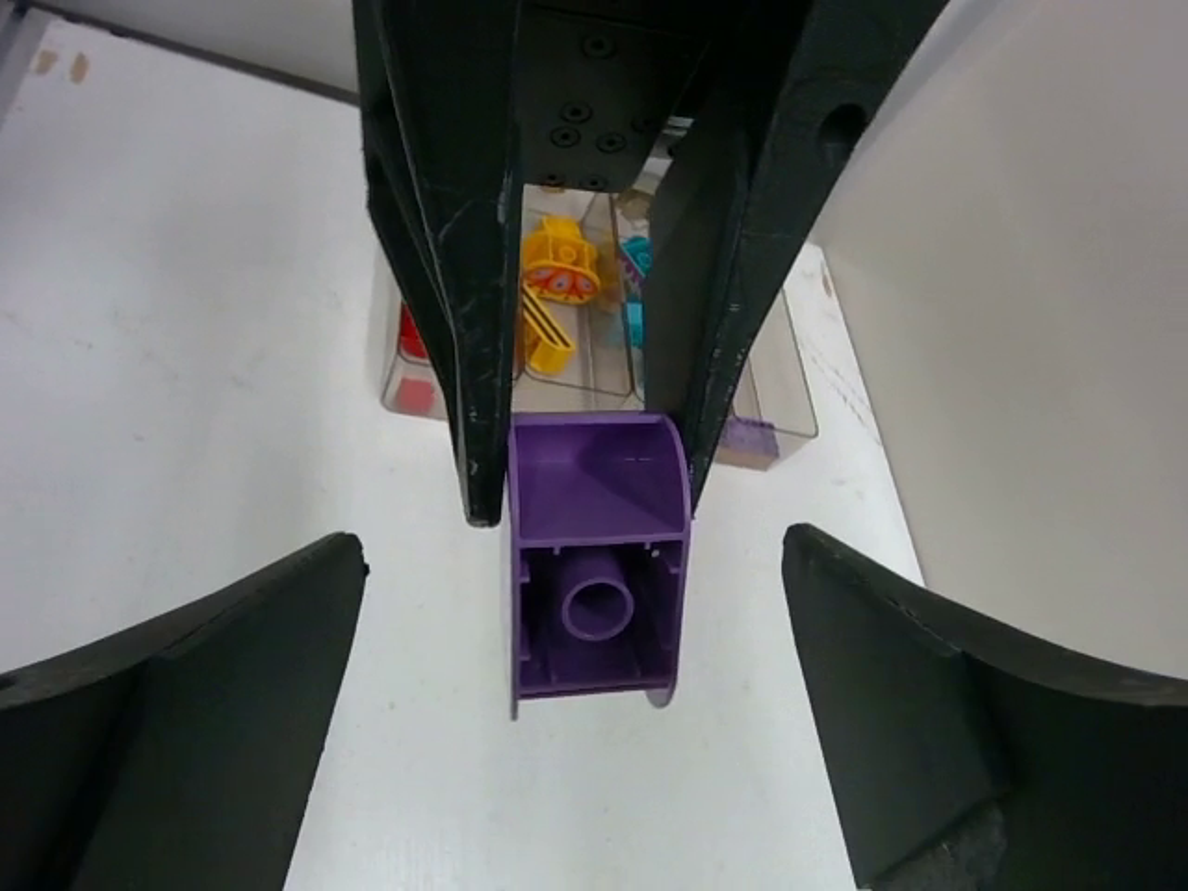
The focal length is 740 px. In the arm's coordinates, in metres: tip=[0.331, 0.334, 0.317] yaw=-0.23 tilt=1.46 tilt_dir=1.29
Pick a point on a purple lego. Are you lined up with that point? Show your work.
Purple lego: pixel (596, 481)
Where the gripper would land if lowered straight down: (571, 545)
Error right in the picture ~ 0.001 m
Error up in the picture ~ 0.010 m
Picture right, in the arm's axes = (cos(yaw), sin(yaw)) = (cos(-0.23), sin(-0.23)) = (0.974, -0.228)
Picture up, in the arm's axes = (-sin(yaw), cos(yaw)) = (0.228, 0.974)
Move = error right * picture right + error up * picture up = 0.001 * (0.974, -0.228) + 0.010 * (0.228, 0.974) = (0.003, 0.010) m
Goal = tip + move = (0.331, 0.334) + (0.003, 0.010) = (0.334, 0.344) m
Length of the move = sqrt(0.003**2 + 0.010**2) = 0.010 m
Lined up (within 0.02 m)? 0.010 < 0.02, so yes
